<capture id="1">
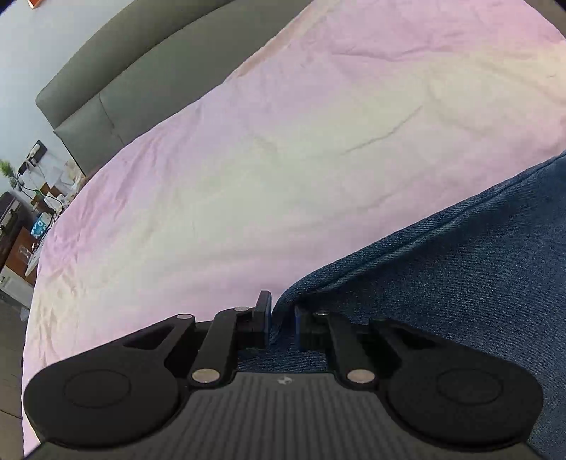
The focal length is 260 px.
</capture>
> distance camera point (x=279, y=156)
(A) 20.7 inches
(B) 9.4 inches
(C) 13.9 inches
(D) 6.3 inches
(C) 13.9 inches
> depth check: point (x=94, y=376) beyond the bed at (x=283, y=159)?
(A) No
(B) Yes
(A) No
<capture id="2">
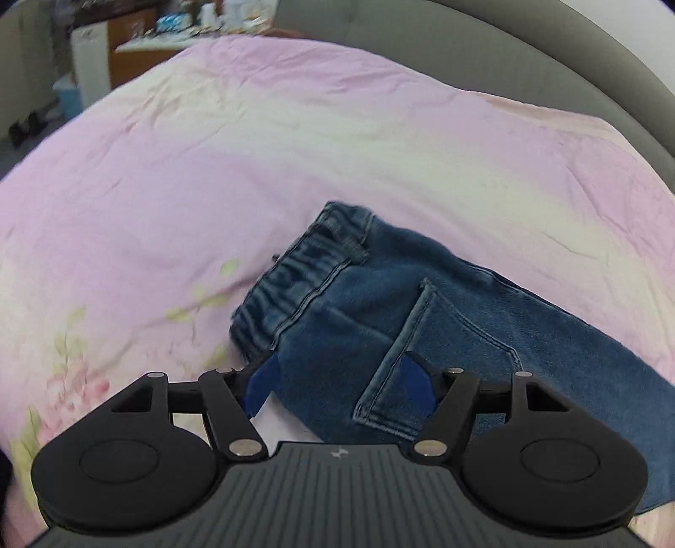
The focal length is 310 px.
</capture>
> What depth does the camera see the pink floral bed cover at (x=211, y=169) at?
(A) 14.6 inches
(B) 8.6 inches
(A) 14.6 inches
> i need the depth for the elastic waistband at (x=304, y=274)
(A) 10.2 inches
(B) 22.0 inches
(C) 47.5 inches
(A) 10.2 inches
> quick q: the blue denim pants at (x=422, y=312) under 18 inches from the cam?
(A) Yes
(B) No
(A) Yes
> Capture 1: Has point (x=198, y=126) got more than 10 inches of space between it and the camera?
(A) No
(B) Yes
(B) Yes
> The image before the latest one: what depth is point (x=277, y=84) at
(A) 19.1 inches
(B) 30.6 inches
(A) 19.1 inches
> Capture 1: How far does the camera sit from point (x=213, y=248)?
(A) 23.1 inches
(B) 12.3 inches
(B) 12.3 inches
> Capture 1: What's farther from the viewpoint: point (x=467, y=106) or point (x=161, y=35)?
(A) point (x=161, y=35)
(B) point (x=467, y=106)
(A) point (x=161, y=35)
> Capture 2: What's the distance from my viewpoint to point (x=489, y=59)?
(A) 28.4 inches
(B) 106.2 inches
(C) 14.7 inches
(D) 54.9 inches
(A) 28.4 inches
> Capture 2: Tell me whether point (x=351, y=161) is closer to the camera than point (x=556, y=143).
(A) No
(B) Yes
(B) Yes
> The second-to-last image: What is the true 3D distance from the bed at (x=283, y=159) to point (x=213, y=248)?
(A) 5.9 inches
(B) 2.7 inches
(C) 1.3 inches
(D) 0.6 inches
(A) 5.9 inches
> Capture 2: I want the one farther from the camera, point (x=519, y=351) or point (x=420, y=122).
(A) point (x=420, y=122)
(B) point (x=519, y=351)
(A) point (x=420, y=122)
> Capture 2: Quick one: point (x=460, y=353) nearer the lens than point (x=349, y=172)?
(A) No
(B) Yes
(B) Yes
